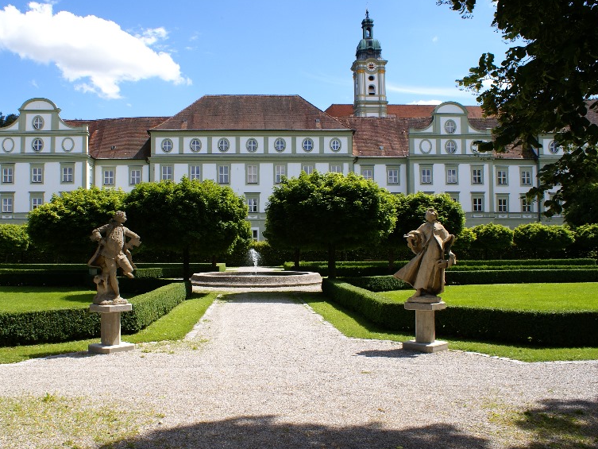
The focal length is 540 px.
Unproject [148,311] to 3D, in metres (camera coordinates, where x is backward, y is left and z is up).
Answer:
(-12.50, 3.50, -2.01)

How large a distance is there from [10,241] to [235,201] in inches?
791

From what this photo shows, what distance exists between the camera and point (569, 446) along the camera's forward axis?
201 inches

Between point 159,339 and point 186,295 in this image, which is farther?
point 186,295

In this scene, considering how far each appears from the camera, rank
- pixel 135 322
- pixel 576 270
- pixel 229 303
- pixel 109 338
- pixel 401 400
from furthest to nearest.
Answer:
pixel 576 270 > pixel 229 303 > pixel 135 322 > pixel 109 338 > pixel 401 400

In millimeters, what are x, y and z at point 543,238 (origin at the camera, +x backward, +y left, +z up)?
(-36555, -16109, -892)

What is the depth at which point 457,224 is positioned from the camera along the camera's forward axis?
28.9 metres

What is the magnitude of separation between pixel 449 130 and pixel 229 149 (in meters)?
19.1

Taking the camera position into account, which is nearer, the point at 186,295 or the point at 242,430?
the point at 242,430

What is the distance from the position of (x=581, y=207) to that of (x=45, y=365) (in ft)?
126

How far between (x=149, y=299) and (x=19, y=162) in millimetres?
38223

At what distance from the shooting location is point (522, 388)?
7102 millimetres

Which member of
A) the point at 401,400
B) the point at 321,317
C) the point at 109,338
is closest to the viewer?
the point at 401,400

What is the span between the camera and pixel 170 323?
12.9 metres

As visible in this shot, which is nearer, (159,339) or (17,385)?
(17,385)

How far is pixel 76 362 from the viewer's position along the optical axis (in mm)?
8676

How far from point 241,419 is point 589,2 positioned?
17.5ft

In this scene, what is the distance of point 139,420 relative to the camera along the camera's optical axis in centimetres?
567

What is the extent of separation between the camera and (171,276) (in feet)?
92.7

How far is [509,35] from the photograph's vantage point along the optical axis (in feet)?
18.5

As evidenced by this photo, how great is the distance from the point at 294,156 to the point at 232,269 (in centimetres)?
1467

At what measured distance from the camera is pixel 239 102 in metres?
48.6

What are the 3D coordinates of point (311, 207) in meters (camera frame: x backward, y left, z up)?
(-21.19, -0.49, 0.68)
